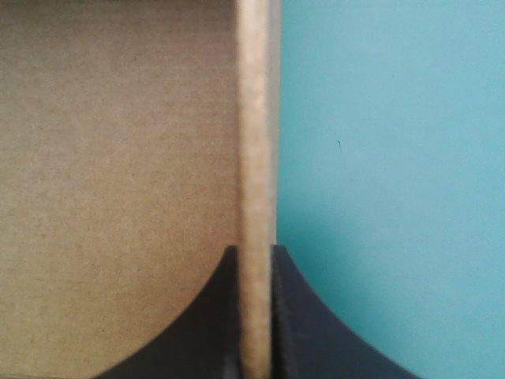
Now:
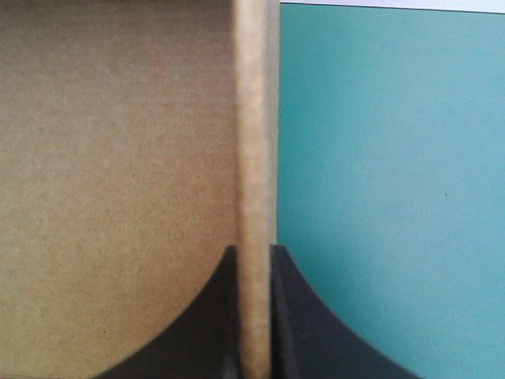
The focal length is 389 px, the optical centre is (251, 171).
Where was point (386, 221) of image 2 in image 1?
[288, 176]
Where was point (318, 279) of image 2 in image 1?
hidden
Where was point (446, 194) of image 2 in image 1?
[339, 144]
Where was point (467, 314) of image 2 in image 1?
[364, 250]
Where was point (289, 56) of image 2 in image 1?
hidden
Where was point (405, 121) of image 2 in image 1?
[299, 80]
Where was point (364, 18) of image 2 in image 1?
out of view
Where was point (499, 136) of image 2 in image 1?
[381, 83]
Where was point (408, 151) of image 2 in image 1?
[303, 109]
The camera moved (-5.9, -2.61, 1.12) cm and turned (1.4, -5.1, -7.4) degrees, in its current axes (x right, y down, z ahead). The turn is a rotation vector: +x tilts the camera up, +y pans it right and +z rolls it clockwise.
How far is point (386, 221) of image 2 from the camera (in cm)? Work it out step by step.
In image 1: (288, 176)
Lens distortion: small
Corrected for the turn = (288, 176) rotated by (-1.4, 5.1, 7.4) degrees = (322, 193)
Parallax in x = 322 − 386 = -64 px
Pixels from centre = 322 − 251 = 71 px
Depth = (focal length × move right − pixels from centre × move ahead) ÷ parallax = (389 × (-5.9) − 71 × 1.12) ÷ (-64) = (-2295.1 − 79.52) ÷ (-64) = -2374.62 ÷ (-64) = 37.1 cm
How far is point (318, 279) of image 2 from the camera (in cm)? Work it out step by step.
In image 1: hidden, so can't triangulate
Depth by eye ≈ 37.5 cm
